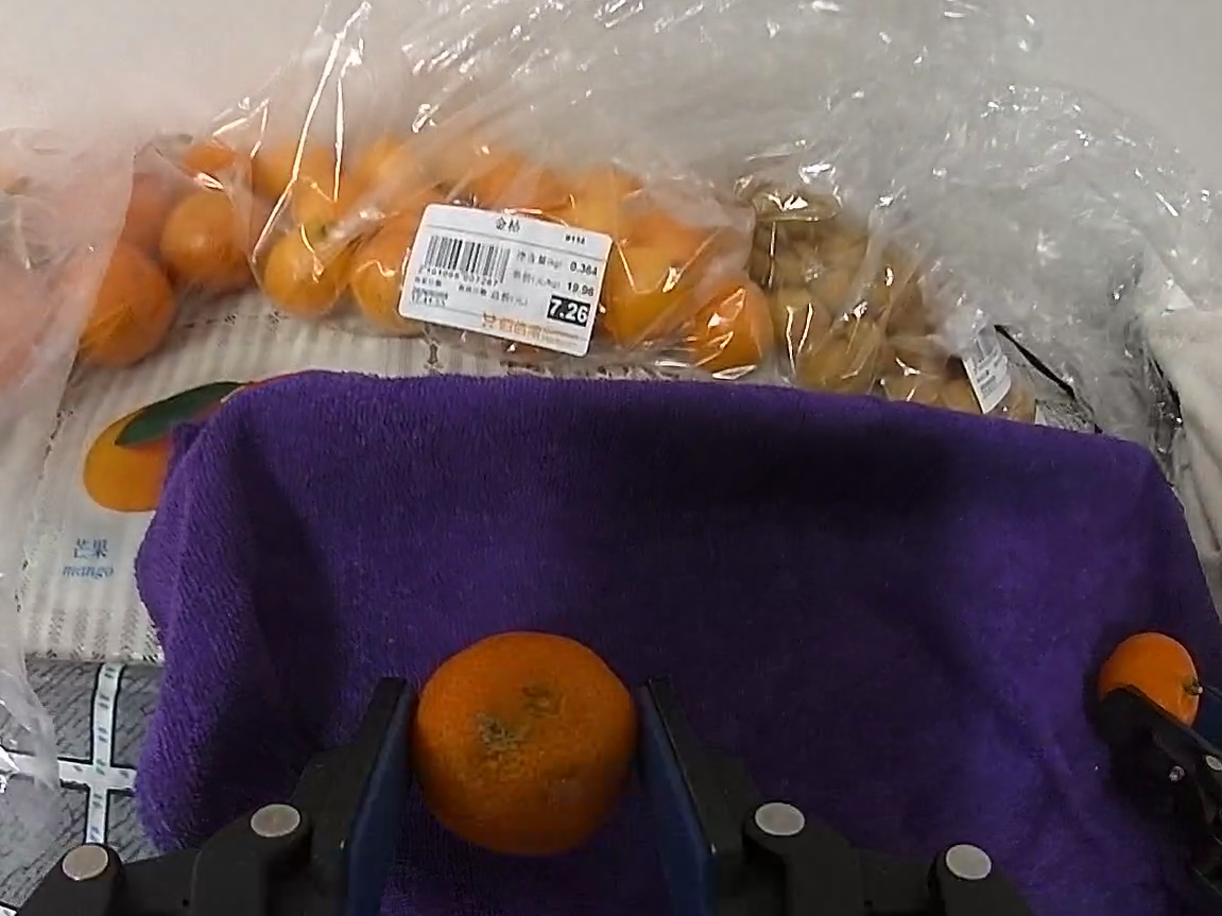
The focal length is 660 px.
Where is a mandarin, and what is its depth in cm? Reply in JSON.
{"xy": [526, 740], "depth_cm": 10.1}
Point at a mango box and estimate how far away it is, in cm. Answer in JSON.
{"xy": [112, 485], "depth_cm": 15.8}
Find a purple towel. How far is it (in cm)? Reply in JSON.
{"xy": [695, 538], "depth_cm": 16.0}
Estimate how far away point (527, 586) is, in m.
0.15
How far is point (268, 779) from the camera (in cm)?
11.1
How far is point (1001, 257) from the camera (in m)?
0.19
